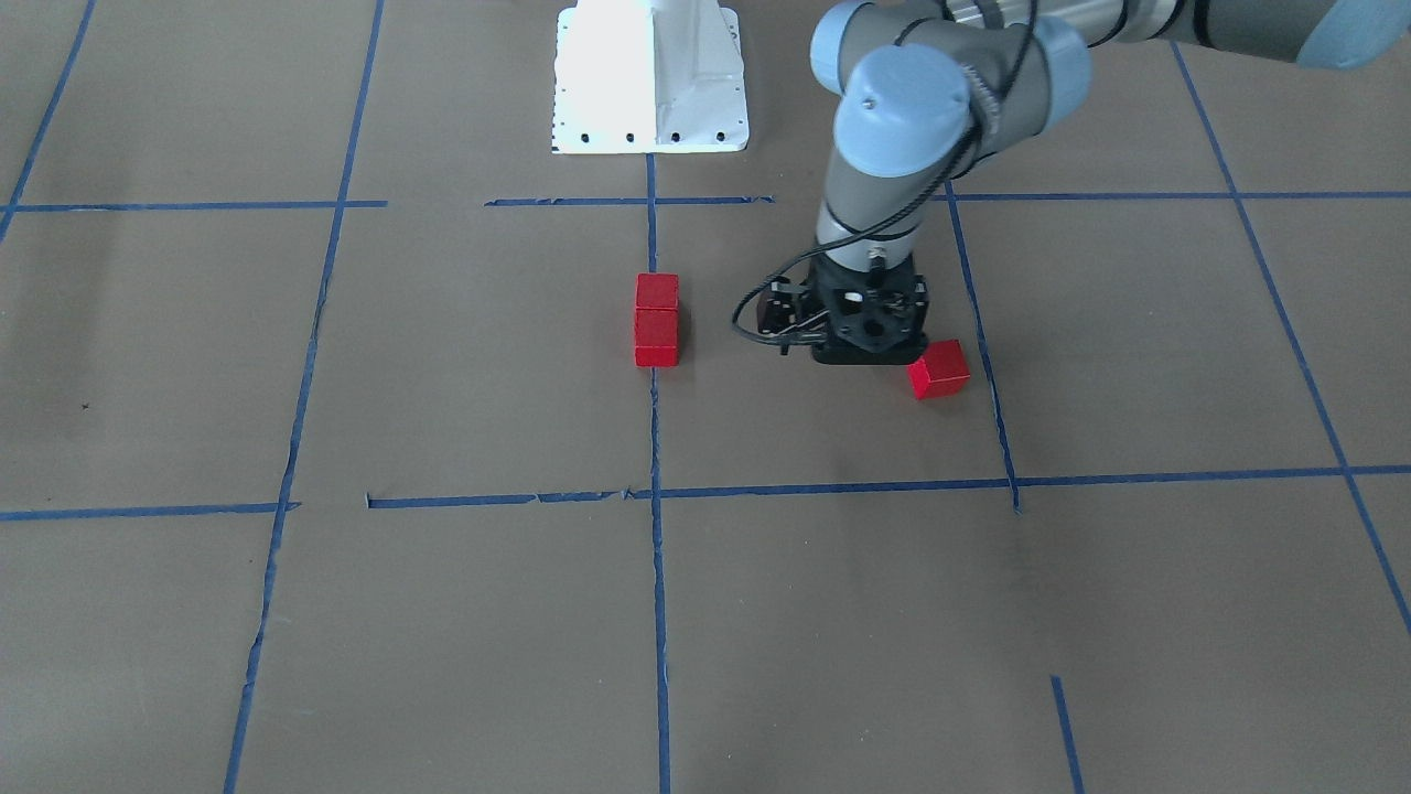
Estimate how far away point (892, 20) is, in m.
0.584
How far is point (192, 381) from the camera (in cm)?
86.7
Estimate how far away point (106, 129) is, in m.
1.010
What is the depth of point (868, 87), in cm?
46.2
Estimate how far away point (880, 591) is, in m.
0.804
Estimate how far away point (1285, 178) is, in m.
1.064
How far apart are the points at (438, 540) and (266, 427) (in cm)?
24.1
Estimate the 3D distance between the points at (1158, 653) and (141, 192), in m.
1.310
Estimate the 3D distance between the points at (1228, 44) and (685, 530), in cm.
71.4
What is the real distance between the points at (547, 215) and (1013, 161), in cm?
64.3
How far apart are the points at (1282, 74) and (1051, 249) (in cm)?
52.8
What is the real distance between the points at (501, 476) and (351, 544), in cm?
16.7
